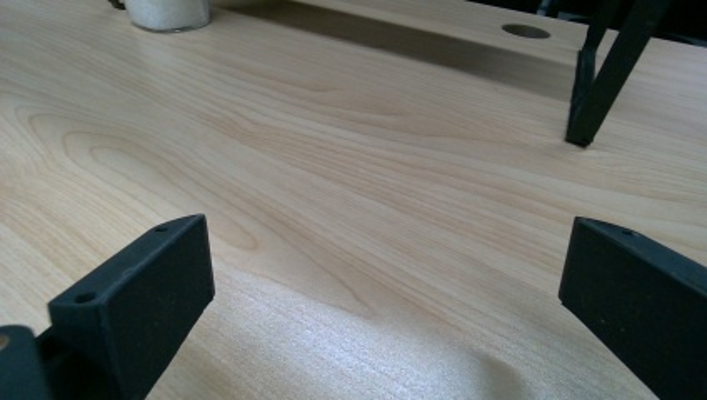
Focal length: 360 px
[request] Point to a rack leg, then give the depth in cm. If it isn't there, say 'null'.
[reply] (604, 75), 23.3 cm
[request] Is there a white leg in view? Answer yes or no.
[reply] no
